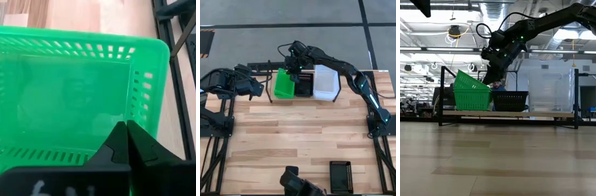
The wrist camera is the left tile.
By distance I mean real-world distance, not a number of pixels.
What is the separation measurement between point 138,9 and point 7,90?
0.853 feet

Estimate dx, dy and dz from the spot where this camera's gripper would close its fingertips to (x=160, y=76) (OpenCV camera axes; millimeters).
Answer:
(21, -31, -8)

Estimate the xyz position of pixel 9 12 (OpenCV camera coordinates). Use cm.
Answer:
(-16.4, -15.9, 33.1)

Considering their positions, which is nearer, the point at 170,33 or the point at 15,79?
the point at 15,79

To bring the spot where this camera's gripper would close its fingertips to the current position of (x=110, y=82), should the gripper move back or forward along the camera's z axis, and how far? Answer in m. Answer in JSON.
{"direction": "forward", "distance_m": 0.057}

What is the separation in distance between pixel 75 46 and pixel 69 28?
0.685ft

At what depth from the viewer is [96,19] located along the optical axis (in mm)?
312

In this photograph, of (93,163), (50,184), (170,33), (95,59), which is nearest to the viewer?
(50,184)

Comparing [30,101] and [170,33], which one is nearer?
[30,101]

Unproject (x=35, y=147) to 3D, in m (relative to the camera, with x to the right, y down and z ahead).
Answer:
(-0.062, 0.049, 0.175)

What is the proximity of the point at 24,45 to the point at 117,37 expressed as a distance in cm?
7.6

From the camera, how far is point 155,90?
0.342 ft

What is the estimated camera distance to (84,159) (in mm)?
163

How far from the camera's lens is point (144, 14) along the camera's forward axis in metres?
0.308

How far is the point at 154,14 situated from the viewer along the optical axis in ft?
0.981

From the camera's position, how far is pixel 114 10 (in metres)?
0.316

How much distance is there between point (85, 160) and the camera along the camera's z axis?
0.532 ft

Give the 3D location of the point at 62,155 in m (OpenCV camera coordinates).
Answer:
(-0.033, 0.055, 0.166)

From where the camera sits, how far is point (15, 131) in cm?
17.6

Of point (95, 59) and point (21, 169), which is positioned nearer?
point (21, 169)

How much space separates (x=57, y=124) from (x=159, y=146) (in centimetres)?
12.3

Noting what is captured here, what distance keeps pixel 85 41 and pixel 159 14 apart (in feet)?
0.742

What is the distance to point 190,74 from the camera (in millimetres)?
260

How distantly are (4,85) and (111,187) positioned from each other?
6.65 inches

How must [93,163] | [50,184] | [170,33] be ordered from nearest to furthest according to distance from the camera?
1. [50,184]
2. [93,163]
3. [170,33]

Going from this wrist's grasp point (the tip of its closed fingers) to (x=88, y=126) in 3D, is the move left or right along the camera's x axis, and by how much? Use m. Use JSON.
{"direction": "left", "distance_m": 0.025}

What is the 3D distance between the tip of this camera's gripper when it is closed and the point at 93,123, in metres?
0.066
